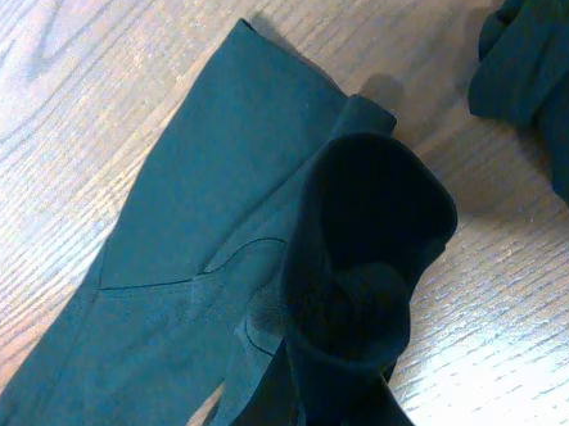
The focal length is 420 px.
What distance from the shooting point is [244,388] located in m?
0.221

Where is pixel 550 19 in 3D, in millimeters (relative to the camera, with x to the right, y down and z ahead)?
(90, -66, 131)

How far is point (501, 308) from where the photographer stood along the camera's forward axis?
0.540 feet

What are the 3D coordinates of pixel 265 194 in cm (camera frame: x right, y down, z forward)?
(-1.0, -1.0, 22.6)

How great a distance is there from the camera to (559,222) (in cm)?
15.5

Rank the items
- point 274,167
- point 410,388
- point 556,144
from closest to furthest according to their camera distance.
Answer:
point 556,144
point 410,388
point 274,167

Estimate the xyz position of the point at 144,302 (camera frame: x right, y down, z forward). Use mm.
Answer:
(-85, 54, 265)

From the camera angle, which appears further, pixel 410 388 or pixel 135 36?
pixel 135 36

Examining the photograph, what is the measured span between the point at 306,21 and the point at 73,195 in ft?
0.676

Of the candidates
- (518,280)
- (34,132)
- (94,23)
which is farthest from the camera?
(34,132)

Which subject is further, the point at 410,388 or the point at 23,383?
the point at 23,383

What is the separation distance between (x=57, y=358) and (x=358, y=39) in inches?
11.29

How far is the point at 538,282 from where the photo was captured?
15.8 centimetres

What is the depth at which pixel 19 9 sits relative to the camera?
35.9 cm

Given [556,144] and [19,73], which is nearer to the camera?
[556,144]

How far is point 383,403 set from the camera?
0.060 metres

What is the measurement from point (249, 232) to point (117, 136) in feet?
0.419

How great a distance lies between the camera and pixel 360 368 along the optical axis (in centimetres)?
6.9

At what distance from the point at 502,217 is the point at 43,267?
31.5 centimetres

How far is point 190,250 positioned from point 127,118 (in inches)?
4.13

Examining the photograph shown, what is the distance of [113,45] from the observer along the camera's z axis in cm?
29.7

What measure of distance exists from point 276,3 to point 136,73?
0.111 meters

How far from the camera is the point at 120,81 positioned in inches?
11.50
